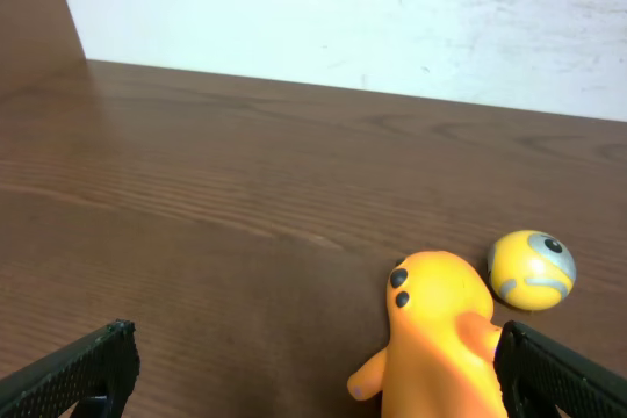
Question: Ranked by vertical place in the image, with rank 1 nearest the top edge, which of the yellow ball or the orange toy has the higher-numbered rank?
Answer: the orange toy

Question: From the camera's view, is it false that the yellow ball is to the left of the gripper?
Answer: yes

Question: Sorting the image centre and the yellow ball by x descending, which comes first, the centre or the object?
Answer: the object

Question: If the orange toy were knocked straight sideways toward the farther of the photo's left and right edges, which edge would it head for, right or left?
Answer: left

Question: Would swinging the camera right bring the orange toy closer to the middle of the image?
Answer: yes

